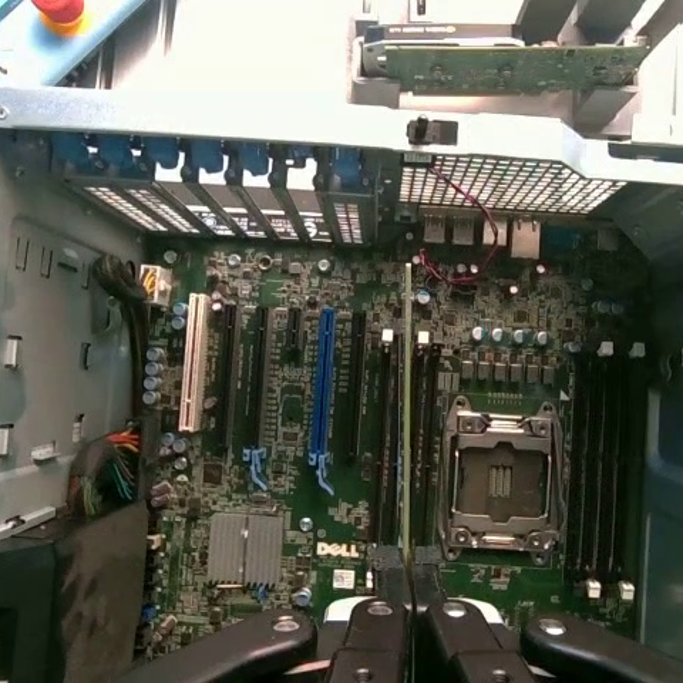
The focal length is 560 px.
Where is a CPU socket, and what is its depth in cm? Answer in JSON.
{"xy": [498, 501], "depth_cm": 35.5}
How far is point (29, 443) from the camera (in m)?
0.257
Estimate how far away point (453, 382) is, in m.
0.361
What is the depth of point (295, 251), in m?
0.366
